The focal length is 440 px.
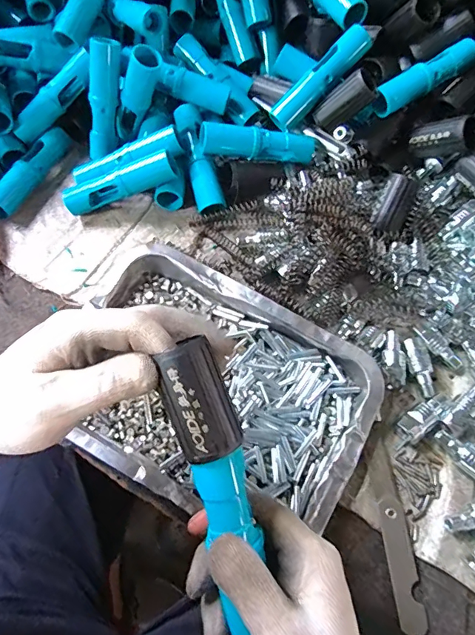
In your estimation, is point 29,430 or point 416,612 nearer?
point 29,430

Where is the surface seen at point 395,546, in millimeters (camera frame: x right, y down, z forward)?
(119, 173, 343)

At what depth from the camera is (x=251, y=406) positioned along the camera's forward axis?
1.230 feet

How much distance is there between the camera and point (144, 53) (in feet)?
1.387

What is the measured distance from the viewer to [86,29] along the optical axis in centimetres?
46.6

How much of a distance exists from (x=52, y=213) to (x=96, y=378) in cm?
31.9

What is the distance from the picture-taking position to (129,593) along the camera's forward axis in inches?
31.14

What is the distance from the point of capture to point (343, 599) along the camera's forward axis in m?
0.242

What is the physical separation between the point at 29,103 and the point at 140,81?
0.138m

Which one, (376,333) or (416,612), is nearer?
(416,612)

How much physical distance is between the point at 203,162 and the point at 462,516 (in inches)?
15.45

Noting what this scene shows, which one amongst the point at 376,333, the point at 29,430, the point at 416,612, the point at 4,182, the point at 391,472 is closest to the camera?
the point at 29,430

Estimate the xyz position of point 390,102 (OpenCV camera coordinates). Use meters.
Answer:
(0.158, -0.222, 0.454)

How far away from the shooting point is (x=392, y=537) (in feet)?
1.132

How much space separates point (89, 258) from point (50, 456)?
275 mm

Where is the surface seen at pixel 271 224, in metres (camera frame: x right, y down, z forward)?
(0.035, -0.095, 0.453)

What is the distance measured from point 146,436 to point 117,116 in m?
0.348

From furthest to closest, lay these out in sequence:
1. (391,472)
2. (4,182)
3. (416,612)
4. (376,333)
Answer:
1. (4,182)
2. (376,333)
3. (391,472)
4. (416,612)

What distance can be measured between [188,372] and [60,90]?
40.6 cm

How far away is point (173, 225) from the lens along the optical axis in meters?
0.471

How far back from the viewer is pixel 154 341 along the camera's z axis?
0.740 ft

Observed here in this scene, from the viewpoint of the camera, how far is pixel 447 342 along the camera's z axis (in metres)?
0.410
